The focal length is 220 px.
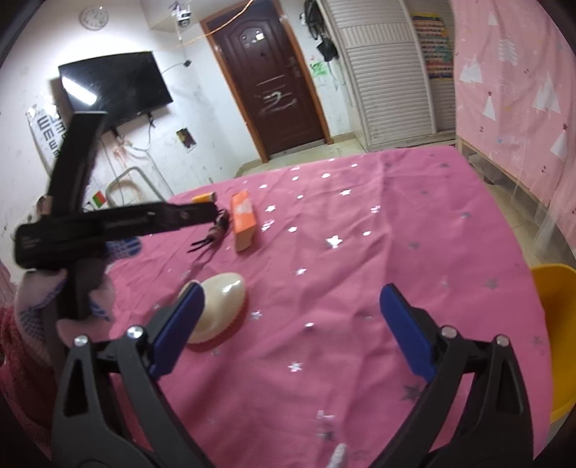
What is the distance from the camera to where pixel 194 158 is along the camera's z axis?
5.856 feet

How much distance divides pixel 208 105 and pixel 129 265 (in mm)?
2468

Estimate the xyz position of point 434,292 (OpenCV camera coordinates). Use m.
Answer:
(0.096, 0.044, 0.121)

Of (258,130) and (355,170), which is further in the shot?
(258,130)

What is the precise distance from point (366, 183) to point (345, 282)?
135 millimetres

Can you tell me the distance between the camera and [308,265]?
18.2cm

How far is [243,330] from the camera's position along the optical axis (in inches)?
5.98

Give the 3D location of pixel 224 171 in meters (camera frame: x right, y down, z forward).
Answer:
(-0.732, -0.608, 2.289)

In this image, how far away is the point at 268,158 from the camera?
269.0cm

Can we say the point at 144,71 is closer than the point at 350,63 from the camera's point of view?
Yes

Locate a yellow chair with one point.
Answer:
(556, 335)

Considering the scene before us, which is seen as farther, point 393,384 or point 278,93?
point 278,93

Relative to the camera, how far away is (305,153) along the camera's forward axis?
2496 mm

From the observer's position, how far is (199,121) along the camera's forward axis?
193.5 centimetres

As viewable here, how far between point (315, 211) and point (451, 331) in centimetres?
18.9

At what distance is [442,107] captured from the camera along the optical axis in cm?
155.9

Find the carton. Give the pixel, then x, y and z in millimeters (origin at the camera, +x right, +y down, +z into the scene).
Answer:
(244, 220), at (-50, -8, 233)

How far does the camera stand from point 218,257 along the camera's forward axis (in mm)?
234

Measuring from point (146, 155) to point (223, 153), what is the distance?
4.006ft
